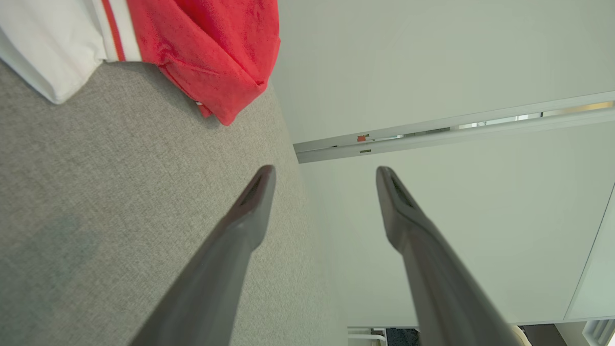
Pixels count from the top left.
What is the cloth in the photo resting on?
The cloth is resting on a grey, fabric-like surface.
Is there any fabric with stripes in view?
Yes, there is
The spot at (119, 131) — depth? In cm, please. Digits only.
15.0
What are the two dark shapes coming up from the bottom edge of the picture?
The gripper's fingers
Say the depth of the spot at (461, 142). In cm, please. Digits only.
71.2
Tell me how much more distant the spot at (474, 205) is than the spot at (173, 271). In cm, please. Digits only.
63.1
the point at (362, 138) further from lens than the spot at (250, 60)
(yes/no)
yes
